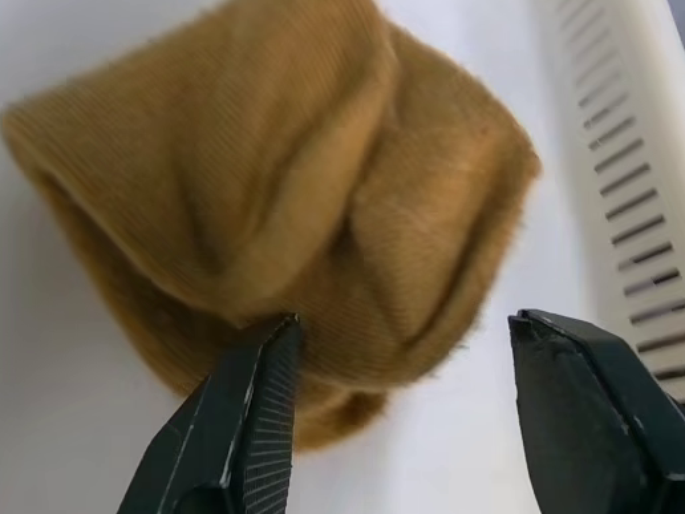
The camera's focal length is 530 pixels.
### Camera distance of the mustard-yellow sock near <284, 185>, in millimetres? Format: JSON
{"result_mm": 95}

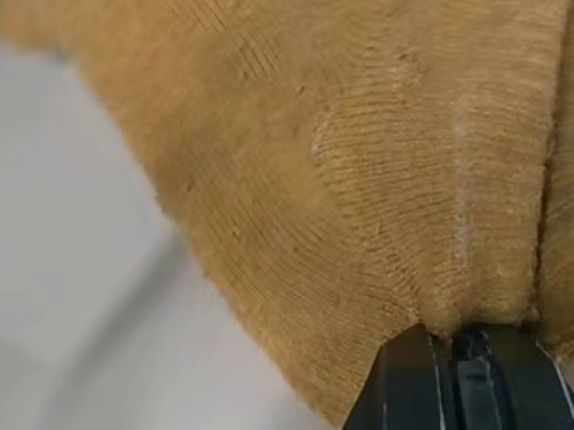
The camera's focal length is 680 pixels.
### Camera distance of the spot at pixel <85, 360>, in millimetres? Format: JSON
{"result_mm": 141}

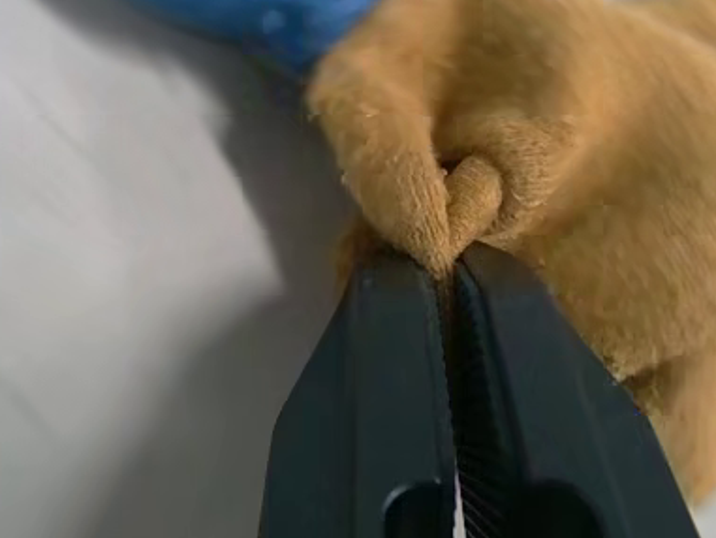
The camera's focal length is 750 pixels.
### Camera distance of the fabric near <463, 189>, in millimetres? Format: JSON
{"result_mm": 93}

